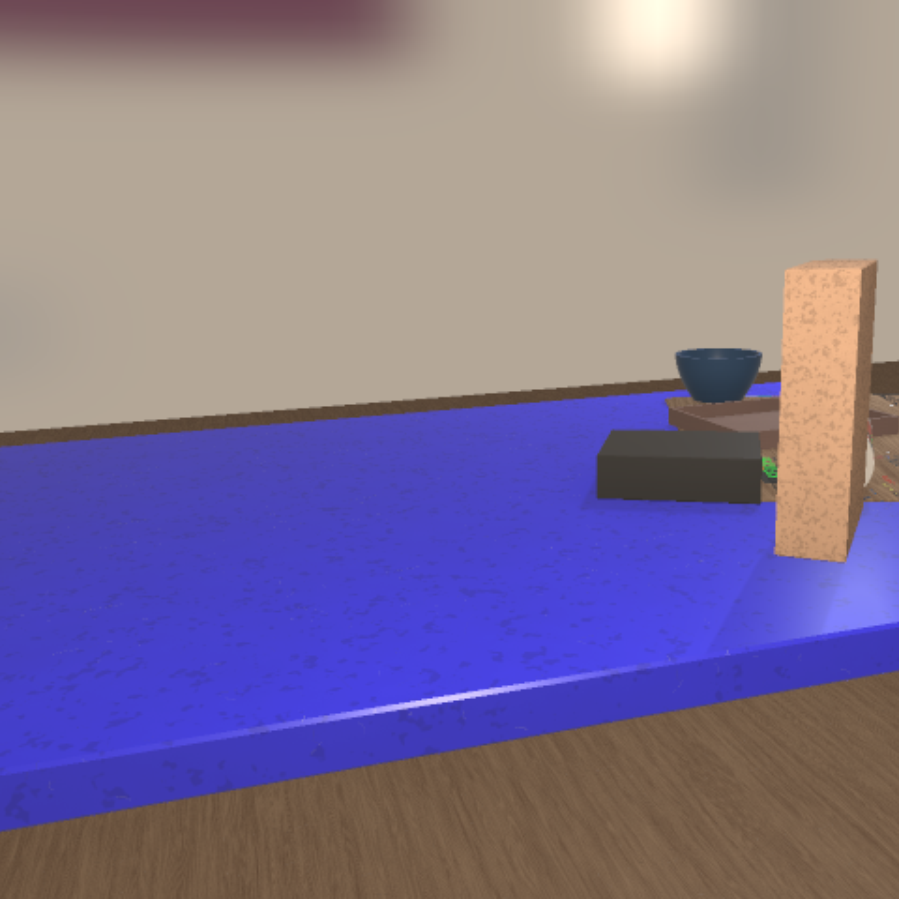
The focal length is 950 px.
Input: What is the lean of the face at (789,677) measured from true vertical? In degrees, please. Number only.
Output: 0
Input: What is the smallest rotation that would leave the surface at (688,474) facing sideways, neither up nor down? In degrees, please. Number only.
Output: 0
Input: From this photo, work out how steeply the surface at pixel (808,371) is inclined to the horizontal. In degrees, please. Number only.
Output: 90
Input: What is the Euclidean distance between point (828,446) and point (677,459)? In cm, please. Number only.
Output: 15.6
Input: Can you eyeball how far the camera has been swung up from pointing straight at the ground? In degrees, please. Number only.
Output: 77
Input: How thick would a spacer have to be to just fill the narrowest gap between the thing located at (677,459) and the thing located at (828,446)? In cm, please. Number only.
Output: 2.8
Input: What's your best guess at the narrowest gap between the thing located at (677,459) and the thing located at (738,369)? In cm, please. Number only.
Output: 29.8
